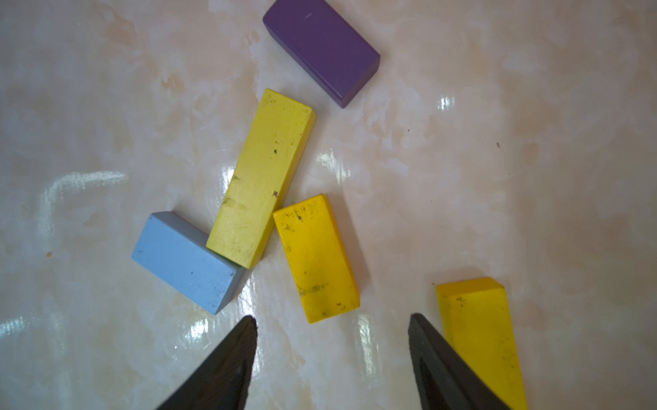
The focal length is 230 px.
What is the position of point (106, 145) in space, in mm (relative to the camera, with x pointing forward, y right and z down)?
(153, -148, -37)

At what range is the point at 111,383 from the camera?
0.157m

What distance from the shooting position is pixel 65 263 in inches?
6.26

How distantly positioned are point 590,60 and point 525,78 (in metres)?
0.034

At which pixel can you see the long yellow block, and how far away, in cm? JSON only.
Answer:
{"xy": [261, 173], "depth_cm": 12.9}

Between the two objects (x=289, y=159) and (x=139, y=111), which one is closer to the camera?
(x=289, y=159)

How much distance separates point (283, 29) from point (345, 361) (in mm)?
183

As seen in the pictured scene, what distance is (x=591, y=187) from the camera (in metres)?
0.126

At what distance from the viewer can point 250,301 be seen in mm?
147

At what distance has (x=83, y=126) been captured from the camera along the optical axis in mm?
154

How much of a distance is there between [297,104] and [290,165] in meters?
0.031

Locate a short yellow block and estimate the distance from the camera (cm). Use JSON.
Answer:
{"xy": [317, 259], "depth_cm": 12.6}

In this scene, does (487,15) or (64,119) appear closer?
(487,15)

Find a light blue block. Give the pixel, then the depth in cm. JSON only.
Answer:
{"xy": [184, 261], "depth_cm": 13.5}

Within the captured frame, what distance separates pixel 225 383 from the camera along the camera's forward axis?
7.3 cm

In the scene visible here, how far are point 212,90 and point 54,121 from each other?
0.116 metres

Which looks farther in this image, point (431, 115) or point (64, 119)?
point (64, 119)

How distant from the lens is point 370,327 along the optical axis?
139mm

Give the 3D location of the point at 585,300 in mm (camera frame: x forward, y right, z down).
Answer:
(128, 142, 49)

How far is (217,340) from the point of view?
149 millimetres

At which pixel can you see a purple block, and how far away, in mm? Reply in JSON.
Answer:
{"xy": [322, 49], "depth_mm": 123}
